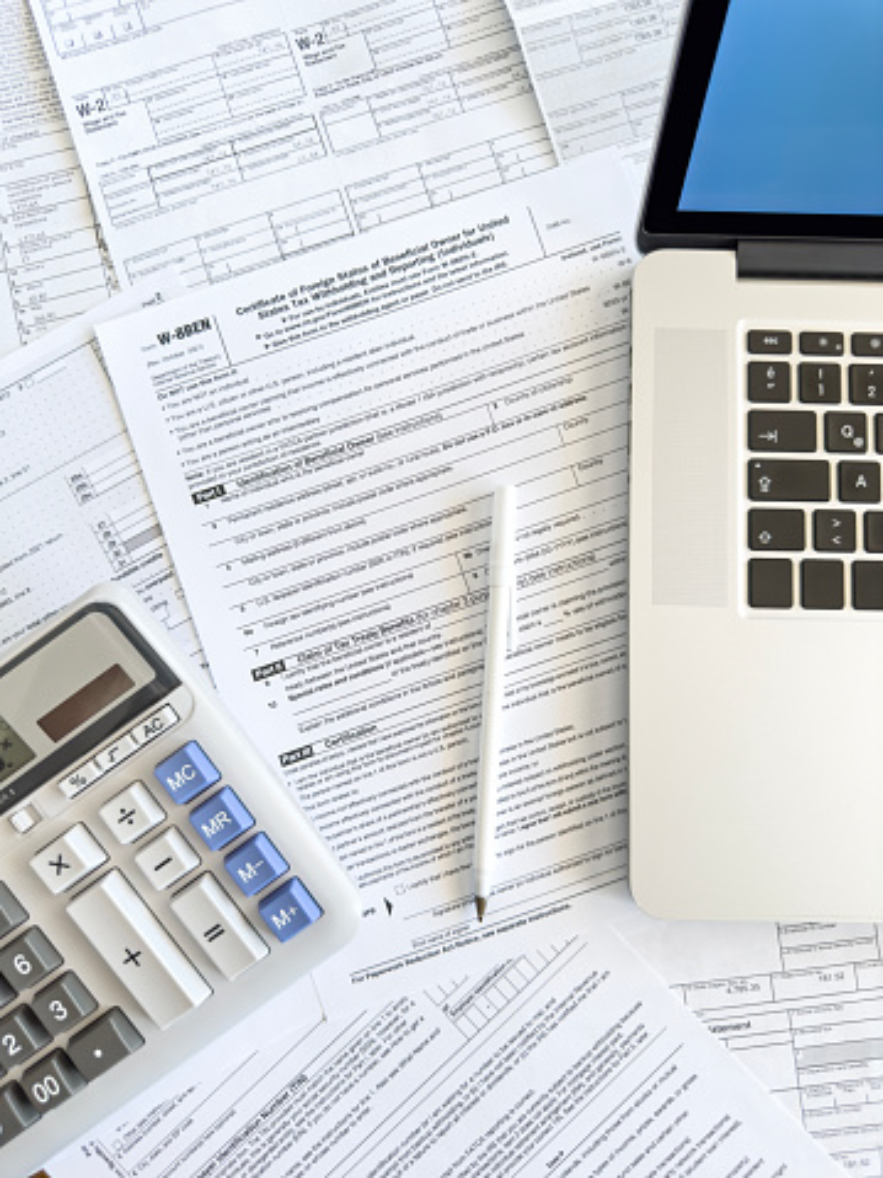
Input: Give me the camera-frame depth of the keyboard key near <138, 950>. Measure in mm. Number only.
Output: 611
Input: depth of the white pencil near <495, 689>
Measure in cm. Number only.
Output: 67.0
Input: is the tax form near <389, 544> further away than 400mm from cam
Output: Yes.
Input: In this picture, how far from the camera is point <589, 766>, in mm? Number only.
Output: 674
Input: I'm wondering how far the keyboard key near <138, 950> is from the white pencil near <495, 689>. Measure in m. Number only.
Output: 0.161
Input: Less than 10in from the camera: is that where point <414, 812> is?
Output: No.
